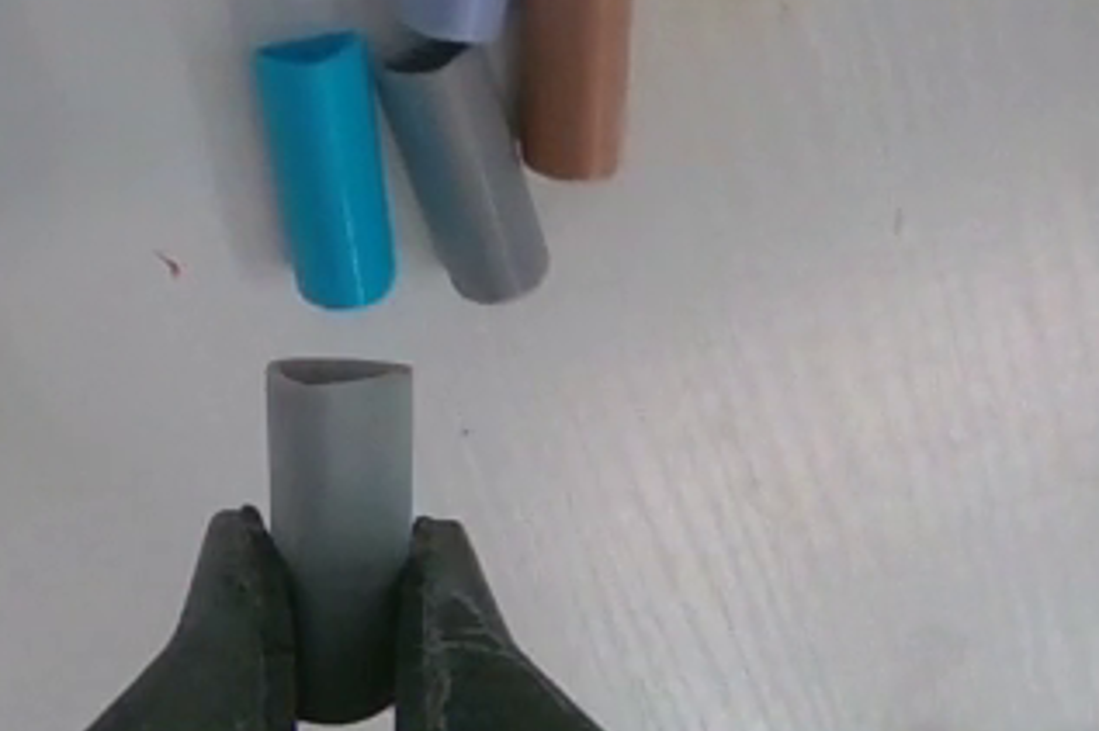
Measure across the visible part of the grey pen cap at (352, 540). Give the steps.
Actual size ≈ 1.1 cm
Edge pixels: (275, 540), (410, 540)
Size in pixels = 410 - 275 = 135 px
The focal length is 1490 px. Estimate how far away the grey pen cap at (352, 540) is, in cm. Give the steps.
Distance from the camera = focal length * actual size / size in pixels = 1490 * 1.1 / 135 = 12.1 cm
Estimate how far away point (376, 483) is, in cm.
12.4
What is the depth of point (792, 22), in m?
0.18
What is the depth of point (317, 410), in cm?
12.0
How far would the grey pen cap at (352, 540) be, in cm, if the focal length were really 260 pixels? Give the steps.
Distance from the camera = focal length * actual size / size in pixels = 260 * 1.1 / 135 = 2.1 cm
